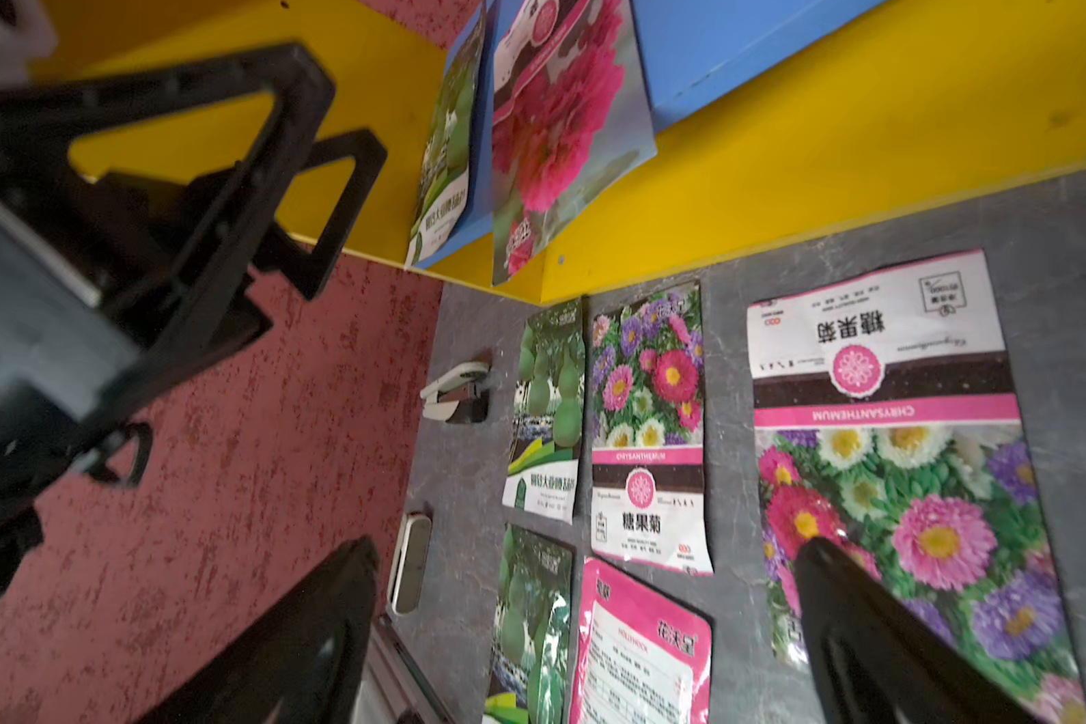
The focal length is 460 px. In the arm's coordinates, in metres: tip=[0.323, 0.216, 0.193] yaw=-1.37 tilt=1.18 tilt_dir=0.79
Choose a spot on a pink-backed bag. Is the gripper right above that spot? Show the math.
Pink-backed bag: at (642, 643)
Spot straight below the gripper: (920, 547)
Offset right in the image ≈ -0.168 m
Offset up in the image ≈ -0.058 m
Image right, in the arm's axes = (cos(yaw), sin(yaw)) = (cos(-1.37), sin(-1.37)) = (0.199, -0.980)
Image up, in the arm's axes = (-sin(yaw), cos(yaw)) = (0.980, 0.199)
Move = offset right × image right + offset up × image up = -0.168 × (0.199, -0.980) + (-0.058) × (0.980, 0.199) = (-0.090, 0.153) m
Goal = tip + move = (0.323, 0.216) + (-0.090, 0.153) = (0.233, 0.369) m
Distance to move = √((-0.090)² + 0.153²) = 0.178 m
Lined up (within 0.02 m)? 0.178 ≥ 0.02, so no
